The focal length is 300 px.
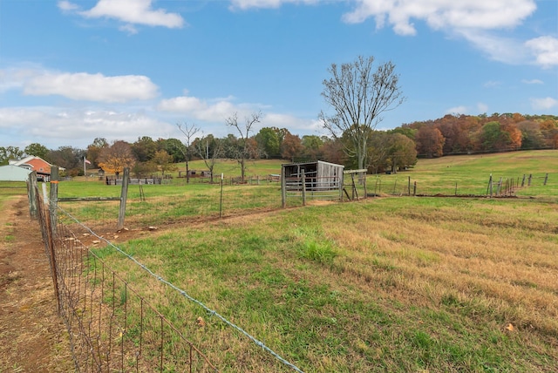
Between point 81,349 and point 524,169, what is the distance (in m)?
66.5

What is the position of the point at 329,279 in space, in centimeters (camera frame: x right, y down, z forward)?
(81, 151, 486)

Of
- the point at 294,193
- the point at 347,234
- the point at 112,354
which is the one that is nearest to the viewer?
the point at 112,354

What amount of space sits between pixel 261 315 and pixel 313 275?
1.45m

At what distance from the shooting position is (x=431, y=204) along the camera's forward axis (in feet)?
45.1

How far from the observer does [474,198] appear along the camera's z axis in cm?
1742

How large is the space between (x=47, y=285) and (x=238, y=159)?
49.3 meters

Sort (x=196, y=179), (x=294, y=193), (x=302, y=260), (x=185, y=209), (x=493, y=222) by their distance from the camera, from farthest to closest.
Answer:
(x=196, y=179) → (x=294, y=193) → (x=185, y=209) → (x=493, y=222) → (x=302, y=260)

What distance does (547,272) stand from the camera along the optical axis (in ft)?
17.1

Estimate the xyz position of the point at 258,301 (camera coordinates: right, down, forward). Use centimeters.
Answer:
(-28, 160, 414)

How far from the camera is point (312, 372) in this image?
2.83 metres

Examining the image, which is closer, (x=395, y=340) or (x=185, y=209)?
(x=395, y=340)

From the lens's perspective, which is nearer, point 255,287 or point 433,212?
point 255,287

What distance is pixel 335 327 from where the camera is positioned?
3.53 meters

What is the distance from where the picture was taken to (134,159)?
233 feet

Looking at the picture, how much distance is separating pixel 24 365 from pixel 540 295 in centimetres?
631

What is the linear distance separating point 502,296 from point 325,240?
362 centimetres

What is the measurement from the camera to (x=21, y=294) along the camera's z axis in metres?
4.61

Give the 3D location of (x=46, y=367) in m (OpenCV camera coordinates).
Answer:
(-2.29, 1.78, 2.94)

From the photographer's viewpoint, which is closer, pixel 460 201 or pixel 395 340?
pixel 395 340

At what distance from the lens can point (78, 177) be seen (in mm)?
67375

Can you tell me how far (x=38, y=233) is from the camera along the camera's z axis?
352 inches

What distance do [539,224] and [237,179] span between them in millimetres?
42831
